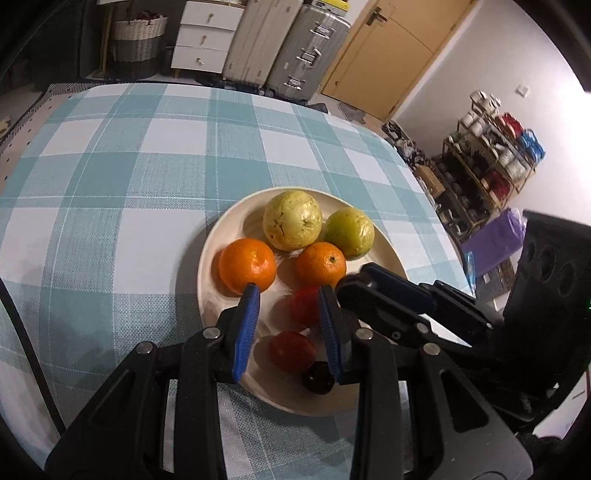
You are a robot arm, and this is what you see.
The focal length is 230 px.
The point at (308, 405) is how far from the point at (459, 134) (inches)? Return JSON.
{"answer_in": 75.3}

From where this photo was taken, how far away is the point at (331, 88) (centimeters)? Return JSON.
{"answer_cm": 182.8}

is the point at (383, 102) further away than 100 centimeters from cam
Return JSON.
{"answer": true}

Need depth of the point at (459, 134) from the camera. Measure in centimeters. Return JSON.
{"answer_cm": 125.7}

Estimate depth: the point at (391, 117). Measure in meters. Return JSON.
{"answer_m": 2.123}

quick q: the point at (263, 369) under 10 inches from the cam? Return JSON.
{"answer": true}

